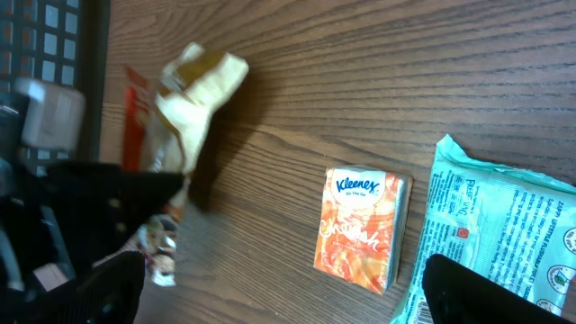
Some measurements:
With x counting up from the image's left edge, would assigning the green packet seen at (500, 217)'s x to the orange Kleenex pack by mistake give an x that is too large or too small?
too large
If the green packet seen at (500, 217) and the orange Kleenex pack exchange spots in this image, where does the orange Kleenex pack sit relative to the green packet seen at (500, 217), right or left?
right
